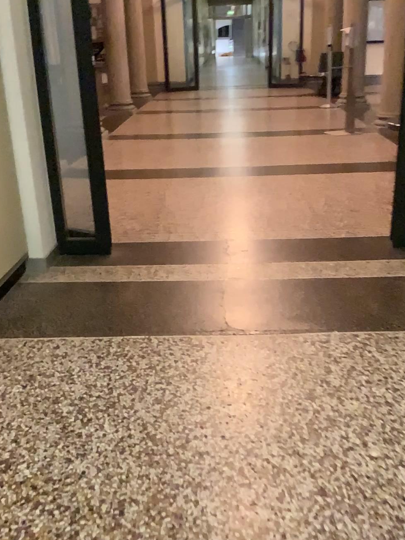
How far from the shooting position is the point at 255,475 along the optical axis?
2.06 metres

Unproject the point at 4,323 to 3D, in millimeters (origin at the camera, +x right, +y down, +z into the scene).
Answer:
(-962, 261, 3221)

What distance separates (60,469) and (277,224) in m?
2.93

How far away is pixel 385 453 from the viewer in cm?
213

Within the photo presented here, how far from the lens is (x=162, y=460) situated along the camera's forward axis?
84.5 inches

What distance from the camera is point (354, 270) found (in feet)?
12.3

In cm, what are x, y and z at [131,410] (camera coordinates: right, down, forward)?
(-26, 52, 244)

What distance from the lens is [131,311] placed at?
333 centimetres

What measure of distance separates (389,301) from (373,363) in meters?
0.68

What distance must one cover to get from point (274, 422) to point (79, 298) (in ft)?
5.03

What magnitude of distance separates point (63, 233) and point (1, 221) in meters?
0.91

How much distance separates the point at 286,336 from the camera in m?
2.99

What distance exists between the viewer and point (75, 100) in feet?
13.0

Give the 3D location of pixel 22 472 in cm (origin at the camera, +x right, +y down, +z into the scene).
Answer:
(-58, 65, 210)

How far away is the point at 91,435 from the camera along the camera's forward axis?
2.29 m

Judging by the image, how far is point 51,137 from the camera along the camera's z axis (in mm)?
3999
